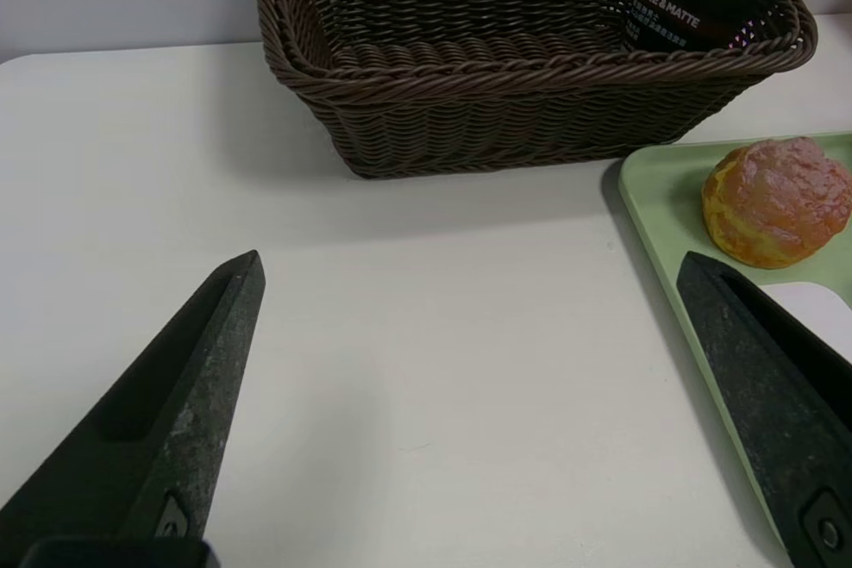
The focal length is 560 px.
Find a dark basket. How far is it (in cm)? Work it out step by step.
Location: (458, 72)
Endpoints: (277, 77), (766, 77)
Size in pixels = 766 - 277 = 489 px
True size ≈ 25.1 cm
Distance from the camera = focal length * true size / size in pixels = 560 * 25.1 / 489 = 28.7 cm
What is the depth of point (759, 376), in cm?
9.1
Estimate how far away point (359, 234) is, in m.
0.33
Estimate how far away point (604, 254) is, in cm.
32.8
